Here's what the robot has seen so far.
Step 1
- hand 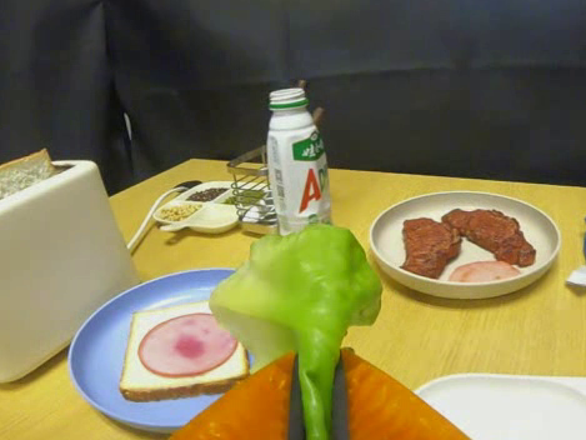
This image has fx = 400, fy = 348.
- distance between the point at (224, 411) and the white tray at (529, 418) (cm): 20.1
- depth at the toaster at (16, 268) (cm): 28.3
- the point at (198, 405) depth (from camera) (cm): 25.6
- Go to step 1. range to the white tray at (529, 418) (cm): 18.8
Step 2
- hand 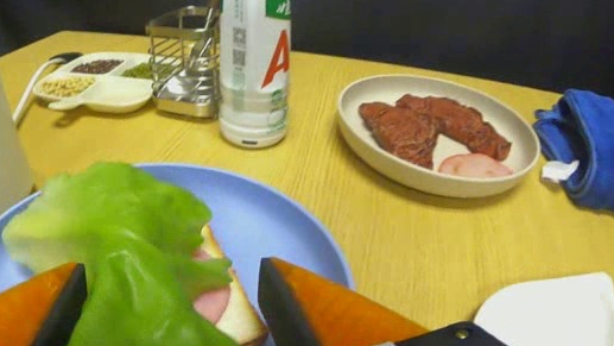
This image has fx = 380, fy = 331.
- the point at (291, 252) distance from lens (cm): 22.0
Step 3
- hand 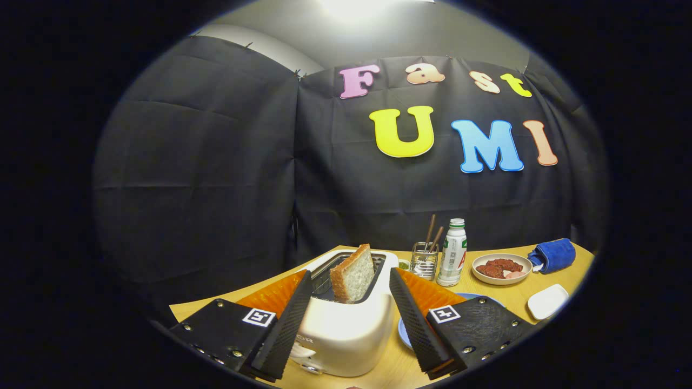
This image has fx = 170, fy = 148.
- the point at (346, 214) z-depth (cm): 79.2
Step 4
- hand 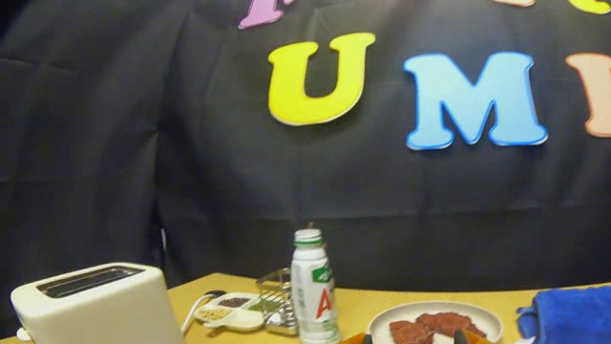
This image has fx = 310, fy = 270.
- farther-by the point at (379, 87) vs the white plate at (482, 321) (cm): 39.6
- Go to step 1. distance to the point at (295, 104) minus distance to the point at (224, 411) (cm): 28.3
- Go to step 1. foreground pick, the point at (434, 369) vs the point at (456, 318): point at (434, 369)
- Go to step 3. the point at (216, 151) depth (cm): 50.6
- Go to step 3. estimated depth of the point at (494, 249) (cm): 55.3
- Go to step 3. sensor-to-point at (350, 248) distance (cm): 73.7
